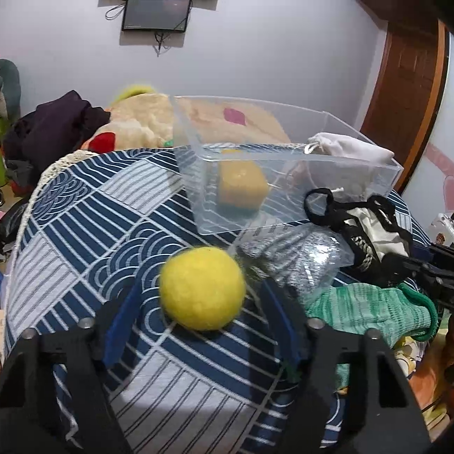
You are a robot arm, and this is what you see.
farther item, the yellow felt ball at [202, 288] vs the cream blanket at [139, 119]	cream blanket
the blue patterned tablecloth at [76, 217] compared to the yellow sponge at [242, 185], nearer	yellow sponge
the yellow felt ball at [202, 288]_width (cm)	4.6
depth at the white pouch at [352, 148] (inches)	6.9
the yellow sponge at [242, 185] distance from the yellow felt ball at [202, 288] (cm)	7.5
